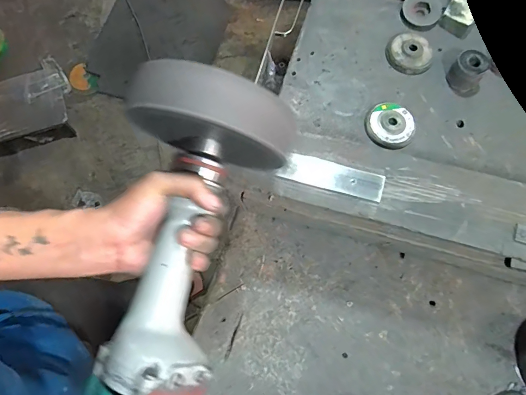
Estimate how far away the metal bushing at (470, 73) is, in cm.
65.6
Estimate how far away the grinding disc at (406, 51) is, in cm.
69.0
